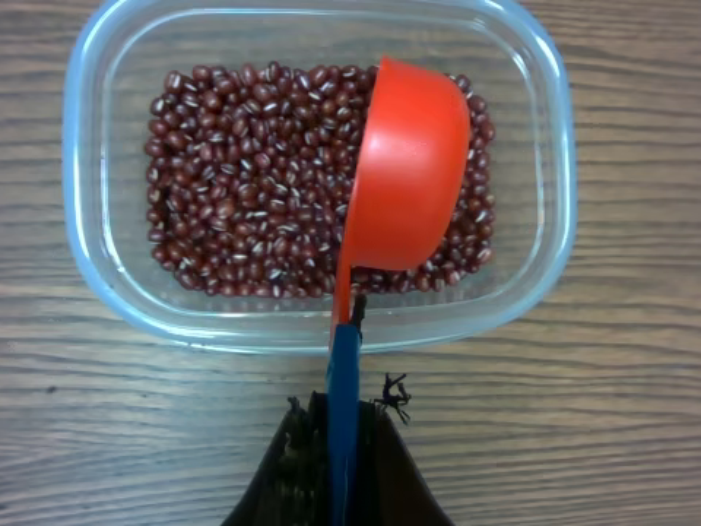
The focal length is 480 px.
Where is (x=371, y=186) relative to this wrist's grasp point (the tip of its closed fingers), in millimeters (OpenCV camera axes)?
(5, -55, 32)

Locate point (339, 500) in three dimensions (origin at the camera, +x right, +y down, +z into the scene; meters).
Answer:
(-0.002, 0.035, 0.070)

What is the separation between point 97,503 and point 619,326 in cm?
25.6

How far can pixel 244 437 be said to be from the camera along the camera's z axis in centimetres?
21.1

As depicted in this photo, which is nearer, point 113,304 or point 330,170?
point 113,304

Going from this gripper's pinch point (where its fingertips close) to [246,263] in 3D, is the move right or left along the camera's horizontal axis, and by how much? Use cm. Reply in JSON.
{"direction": "left", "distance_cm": 4.0}

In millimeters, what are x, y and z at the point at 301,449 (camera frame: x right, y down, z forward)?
(-8, 29, 73)

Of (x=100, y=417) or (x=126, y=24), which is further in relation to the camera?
(x=100, y=417)

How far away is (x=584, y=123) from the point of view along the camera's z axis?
23.8 centimetres

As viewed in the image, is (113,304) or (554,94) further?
(554,94)

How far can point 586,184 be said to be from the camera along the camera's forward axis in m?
0.24

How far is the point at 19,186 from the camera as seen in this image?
204 millimetres

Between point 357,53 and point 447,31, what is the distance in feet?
0.15

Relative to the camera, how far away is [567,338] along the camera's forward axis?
0.23 metres

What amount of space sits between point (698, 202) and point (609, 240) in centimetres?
5.6

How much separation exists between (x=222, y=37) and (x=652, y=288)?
24.3 centimetres

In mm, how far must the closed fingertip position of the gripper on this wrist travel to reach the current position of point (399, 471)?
30

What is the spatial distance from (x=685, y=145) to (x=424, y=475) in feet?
0.70

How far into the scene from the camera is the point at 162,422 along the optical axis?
207 millimetres

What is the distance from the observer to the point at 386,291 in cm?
19.3

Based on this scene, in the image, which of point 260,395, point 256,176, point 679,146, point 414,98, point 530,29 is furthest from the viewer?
point 679,146

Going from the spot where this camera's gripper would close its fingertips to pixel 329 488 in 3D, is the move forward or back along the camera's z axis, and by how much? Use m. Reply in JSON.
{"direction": "back", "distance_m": 0.025}

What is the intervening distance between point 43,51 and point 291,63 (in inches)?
4.27

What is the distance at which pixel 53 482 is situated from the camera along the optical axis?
20.1 cm

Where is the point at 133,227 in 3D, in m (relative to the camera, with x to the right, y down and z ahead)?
(-0.095, -0.016, 0.208)

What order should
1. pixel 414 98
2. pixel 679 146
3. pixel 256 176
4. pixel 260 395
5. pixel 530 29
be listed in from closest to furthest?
pixel 414 98 < pixel 530 29 < pixel 256 176 < pixel 260 395 < pixel 679 146

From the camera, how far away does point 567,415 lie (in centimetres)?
23.0
